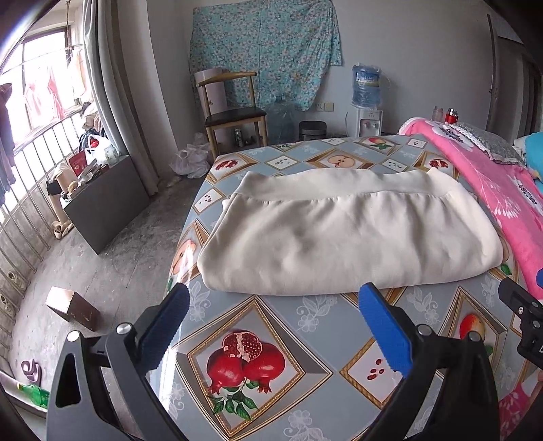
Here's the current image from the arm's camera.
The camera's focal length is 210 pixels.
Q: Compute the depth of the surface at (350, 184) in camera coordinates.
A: 33.3 cm
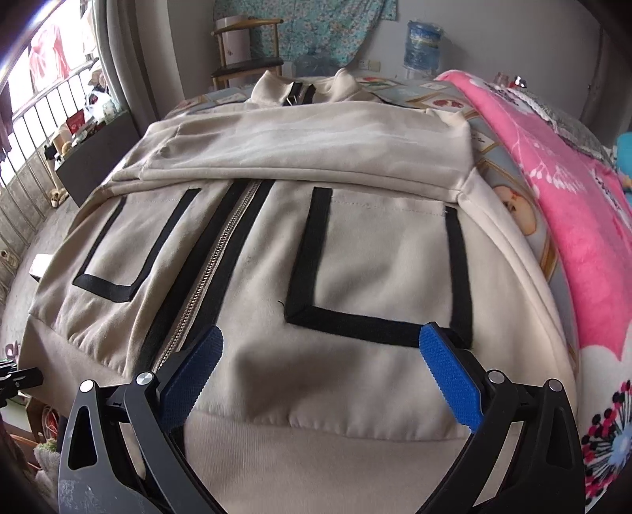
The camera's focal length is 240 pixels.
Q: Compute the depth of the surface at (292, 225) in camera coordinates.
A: 17.4 cm
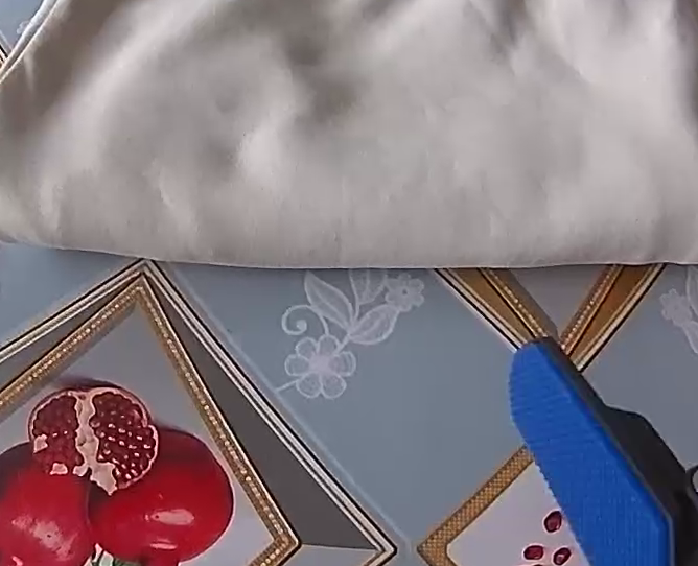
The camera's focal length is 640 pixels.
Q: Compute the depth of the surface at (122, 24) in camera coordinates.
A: 24.7 cm
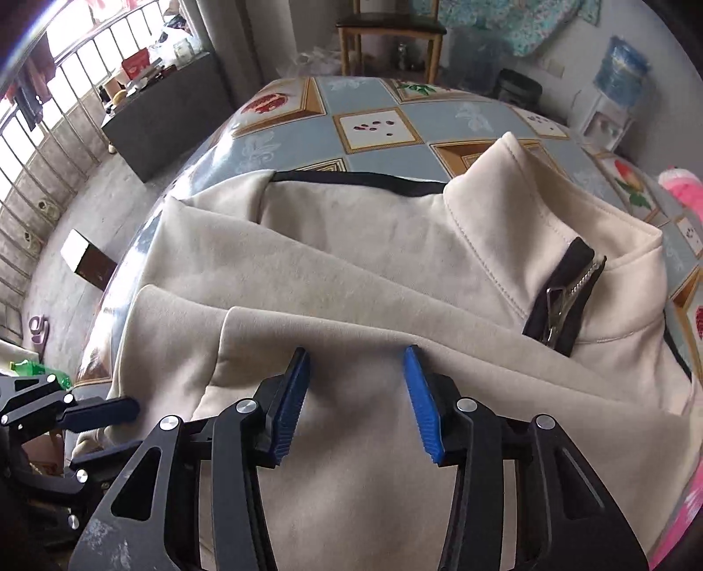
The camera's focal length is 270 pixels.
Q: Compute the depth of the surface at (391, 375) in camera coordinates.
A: 11.2 cm
